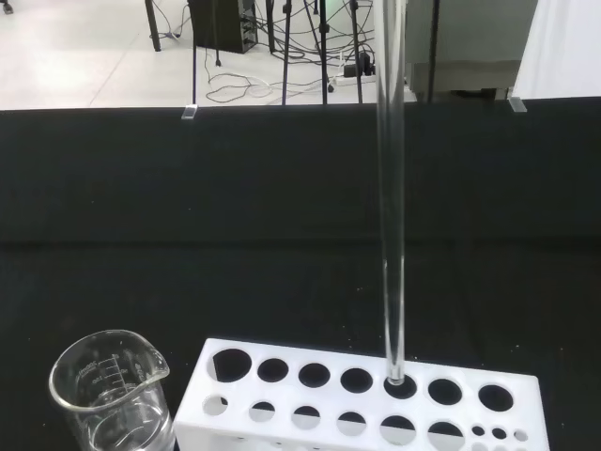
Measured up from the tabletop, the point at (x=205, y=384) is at 0.086 m.
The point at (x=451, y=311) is 0.000 m above the tabletop.
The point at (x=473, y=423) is 0.084 m above the tabletop.
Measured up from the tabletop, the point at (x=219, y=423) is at 0.087 m.
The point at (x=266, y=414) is 0.086 m above the tabletop.
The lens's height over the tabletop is 0.408 m.
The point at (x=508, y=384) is 0.086 m above the tabletop.
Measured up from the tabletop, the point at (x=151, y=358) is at 0.086 m.
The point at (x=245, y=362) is 0.085 m above the tabletop.
